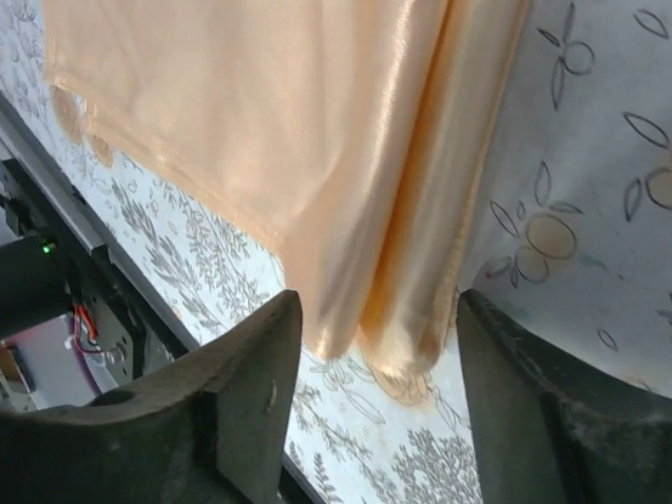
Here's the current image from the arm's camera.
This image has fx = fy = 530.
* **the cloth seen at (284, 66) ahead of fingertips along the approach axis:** 2.4 in
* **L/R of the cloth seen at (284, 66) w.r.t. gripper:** Left
